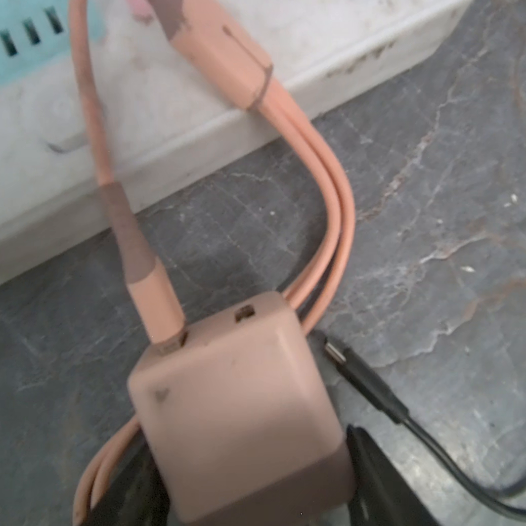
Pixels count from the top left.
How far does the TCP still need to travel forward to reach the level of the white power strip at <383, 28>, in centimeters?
I'd say 4.1 centimeters.

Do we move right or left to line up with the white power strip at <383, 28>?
My answer: right.

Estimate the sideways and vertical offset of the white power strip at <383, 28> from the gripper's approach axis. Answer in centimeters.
It's 3.2 centimeters to the right and 9.5 centimeters up.

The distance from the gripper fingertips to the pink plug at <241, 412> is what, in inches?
About 1.1 inches straight-line.

